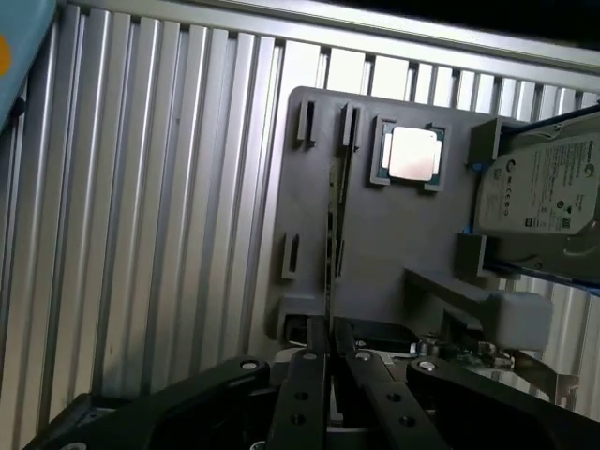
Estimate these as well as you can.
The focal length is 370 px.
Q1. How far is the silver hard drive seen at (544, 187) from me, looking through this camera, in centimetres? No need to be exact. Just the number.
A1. 24

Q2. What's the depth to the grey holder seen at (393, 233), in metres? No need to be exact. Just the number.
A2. 0.32

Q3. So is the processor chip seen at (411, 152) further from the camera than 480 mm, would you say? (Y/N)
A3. N

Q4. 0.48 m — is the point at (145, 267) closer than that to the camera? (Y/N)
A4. Y

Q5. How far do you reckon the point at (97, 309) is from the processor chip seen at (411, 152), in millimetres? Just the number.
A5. 294

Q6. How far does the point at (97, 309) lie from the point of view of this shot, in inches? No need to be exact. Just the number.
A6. 12

